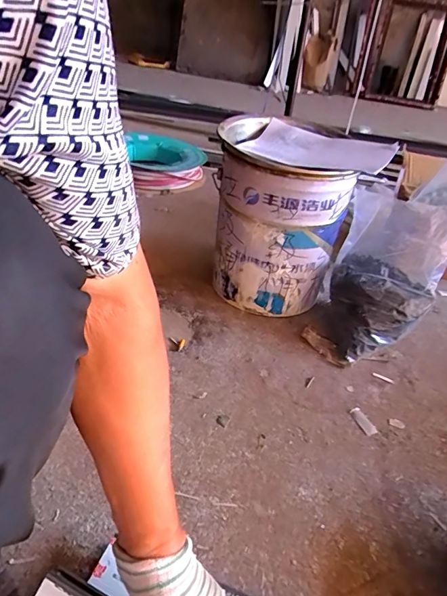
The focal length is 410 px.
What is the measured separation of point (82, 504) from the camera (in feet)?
1.789

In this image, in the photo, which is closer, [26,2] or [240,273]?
[26,2]

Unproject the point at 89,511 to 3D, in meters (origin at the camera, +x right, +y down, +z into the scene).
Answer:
(-0.178, 0.282, 0.540)

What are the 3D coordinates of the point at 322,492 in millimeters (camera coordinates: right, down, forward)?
(146, 285, 598)

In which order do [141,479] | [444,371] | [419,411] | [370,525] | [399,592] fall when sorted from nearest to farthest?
1. [141,479]
2. [399,592]
3. [370,525]
4. [419,411]
5. [444,371]

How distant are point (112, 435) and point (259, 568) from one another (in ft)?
1.047

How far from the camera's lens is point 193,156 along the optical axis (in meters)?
1.553

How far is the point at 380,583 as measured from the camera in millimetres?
507

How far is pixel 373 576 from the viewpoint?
0.513m

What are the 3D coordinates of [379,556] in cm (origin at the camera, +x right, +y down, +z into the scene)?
(20.5, 33.9, 53.4)

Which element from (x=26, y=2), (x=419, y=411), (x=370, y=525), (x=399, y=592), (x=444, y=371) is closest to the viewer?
(x=26, y=2)

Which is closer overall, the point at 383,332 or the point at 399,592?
the point at 399,592

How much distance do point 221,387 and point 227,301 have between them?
0.842ft

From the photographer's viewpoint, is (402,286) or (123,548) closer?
(123,548)

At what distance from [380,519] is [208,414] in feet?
0.977

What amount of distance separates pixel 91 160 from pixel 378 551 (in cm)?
59.7

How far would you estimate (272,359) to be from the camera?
81.6 cm

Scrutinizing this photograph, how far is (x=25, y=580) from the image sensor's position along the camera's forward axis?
46.5 centimetres

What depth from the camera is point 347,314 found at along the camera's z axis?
2.768 ft

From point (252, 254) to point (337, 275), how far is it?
185 millimetres

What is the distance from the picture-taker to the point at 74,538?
51.0 centimetres

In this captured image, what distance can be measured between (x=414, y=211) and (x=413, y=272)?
0.120 m

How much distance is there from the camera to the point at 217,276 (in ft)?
3.130
